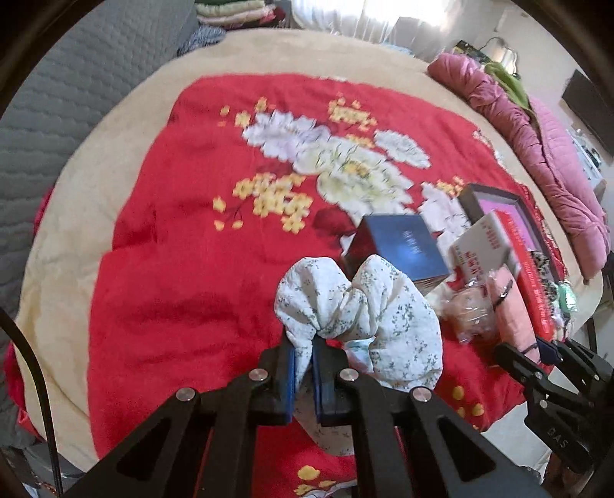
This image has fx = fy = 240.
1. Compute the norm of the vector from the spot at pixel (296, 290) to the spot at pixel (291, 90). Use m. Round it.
~0.48 m
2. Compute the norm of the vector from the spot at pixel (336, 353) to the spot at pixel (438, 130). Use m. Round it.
~0.59 m
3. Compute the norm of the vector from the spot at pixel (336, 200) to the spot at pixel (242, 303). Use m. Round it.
~0.17 m
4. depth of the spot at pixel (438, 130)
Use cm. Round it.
Roughly 43 cm.
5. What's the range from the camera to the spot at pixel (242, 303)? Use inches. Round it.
It's about 8 in away.
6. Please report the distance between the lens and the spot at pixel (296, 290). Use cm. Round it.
The camera is 11 cm from the spot at pixel (296, 290).
